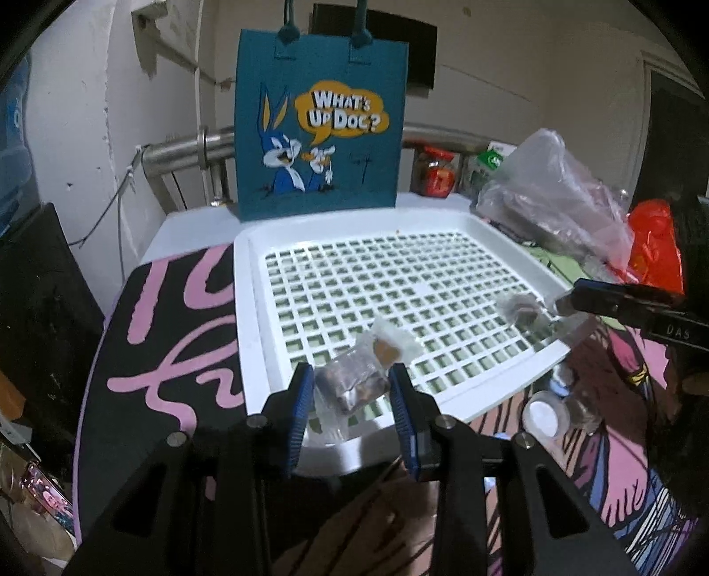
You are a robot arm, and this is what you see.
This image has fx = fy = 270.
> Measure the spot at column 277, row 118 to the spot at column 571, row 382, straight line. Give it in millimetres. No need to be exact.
448
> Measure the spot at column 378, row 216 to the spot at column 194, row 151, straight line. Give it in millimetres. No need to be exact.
326
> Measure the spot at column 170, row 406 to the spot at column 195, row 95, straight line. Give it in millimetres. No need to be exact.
971
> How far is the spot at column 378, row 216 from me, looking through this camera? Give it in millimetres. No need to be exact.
319
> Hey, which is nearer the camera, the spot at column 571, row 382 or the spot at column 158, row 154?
spot at column 571, row 382
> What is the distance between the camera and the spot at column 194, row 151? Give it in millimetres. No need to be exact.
346
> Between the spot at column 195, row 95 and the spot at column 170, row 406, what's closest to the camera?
spot at column 170, row 406
